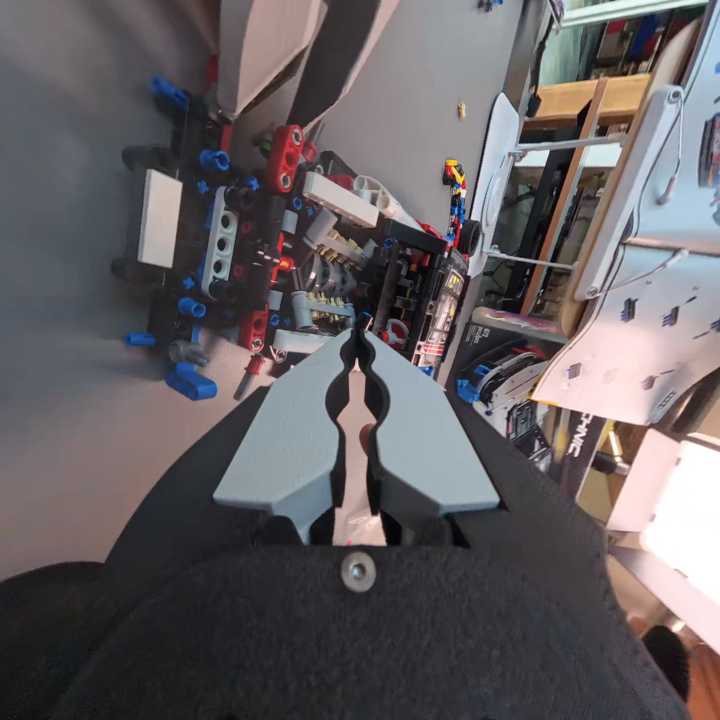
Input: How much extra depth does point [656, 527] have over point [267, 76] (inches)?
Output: 16
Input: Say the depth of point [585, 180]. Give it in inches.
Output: 120
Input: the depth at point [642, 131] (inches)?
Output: 12
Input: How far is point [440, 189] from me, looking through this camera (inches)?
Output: 12
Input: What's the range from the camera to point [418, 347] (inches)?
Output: 7
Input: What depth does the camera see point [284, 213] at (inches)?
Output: 4
